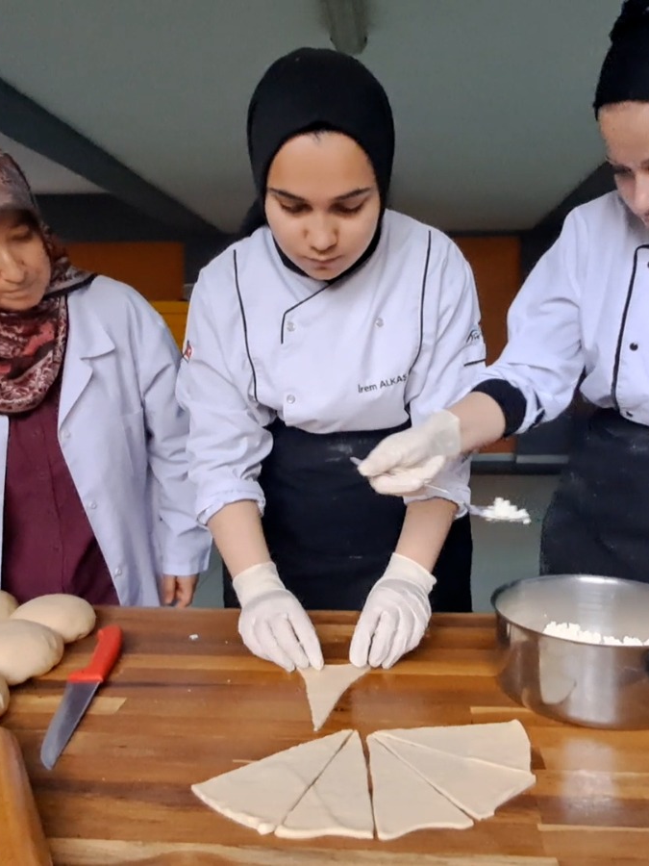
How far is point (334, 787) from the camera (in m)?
0.62
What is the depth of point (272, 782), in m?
0.64
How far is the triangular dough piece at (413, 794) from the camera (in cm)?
61.7
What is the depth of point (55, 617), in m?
0.95
